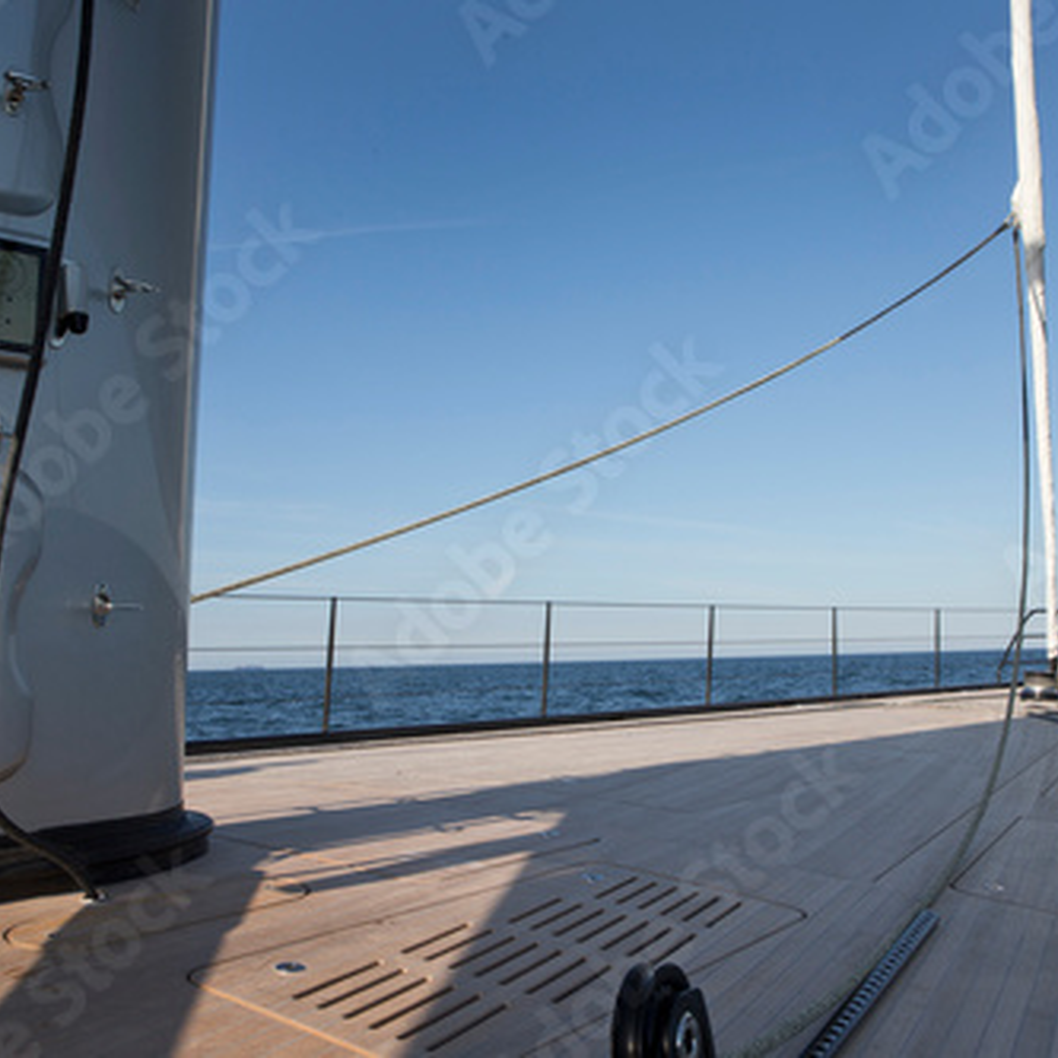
Prompt: whats closer to the camera the deck hatch @ column 494, row 961 or the spot at column 141, row 128
Options: the deck hatch @ column 494, row 961 | the spot at column 141, row 128
Response: the deck hatch @ column 494, row 961

Prompt: Camera distance of the mast base @ column 14, row 862?
Options: 15.9 ft | 11.1 ft | 5.5 ft | 7.8 ft
Response: 7.8 ft

Prompt: Could you estimate how far the spot at column 144, row 490 is from the camera?
Options: 4.4 ft | 2.2 ft | 8.8 ft
Response: 8.8 ft

Prompt: What depth does the camera see the spot at column 20, row 255 at?
Options: 12.7 ft | 8.0 ft
Response: 8.0 ft

Prompt: Need depth of the spot at column 65, row 802 from the camera.
Options: 17.1 ft | 8.2 ft
Response: 8.2 ft

